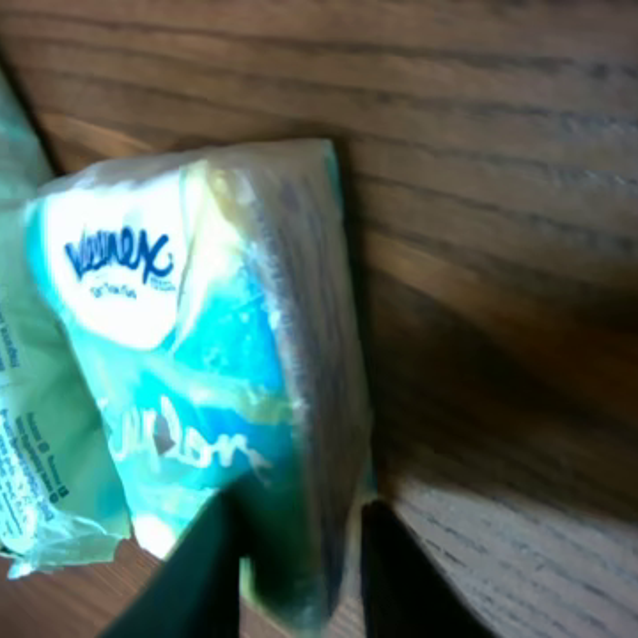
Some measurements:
need to line up on the pocket tissue pack at [185, 241], how much each way
Answer: Left: 0.7 inches / up: 1.9 inches
If I'm looking through this camera, how far away is the pocket tissue pack at [185, 241]?
Answer: Around 3.0 inches
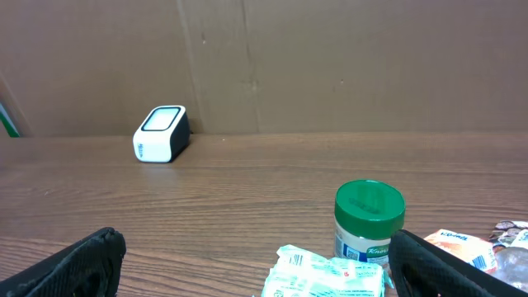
If I'm looking through this camera, how far away is the jar?
Answer: Around 9.6 inches
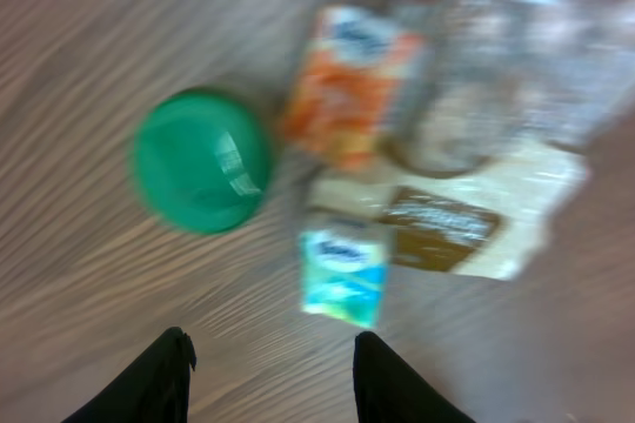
If I'm looking through this camera, how far away is the label at [445, 228]?
Answer: Around 9.1 inches
